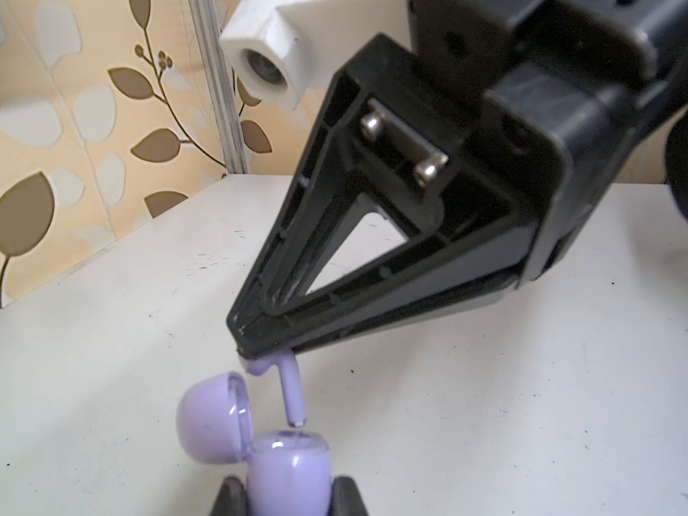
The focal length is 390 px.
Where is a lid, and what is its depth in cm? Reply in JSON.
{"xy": [212, 421], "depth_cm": 9.8}
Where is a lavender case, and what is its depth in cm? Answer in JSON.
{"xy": [288, 509], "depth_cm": 8.0}
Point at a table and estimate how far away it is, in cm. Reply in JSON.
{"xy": [514, 415], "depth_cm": 25.0}
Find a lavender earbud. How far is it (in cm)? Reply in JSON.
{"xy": [288, 384], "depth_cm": 11.5}
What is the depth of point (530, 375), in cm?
27.3
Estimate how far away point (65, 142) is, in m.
0.57
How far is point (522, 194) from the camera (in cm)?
8.0
